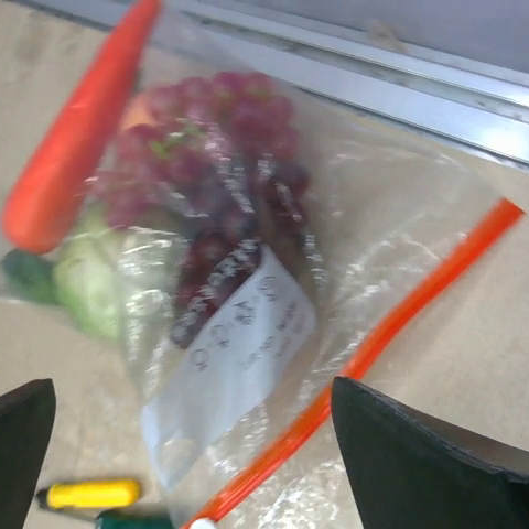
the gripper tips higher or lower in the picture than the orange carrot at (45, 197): lower
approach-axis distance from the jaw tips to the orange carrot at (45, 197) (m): 0.162
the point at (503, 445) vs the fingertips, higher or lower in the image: lower
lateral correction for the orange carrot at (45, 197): left
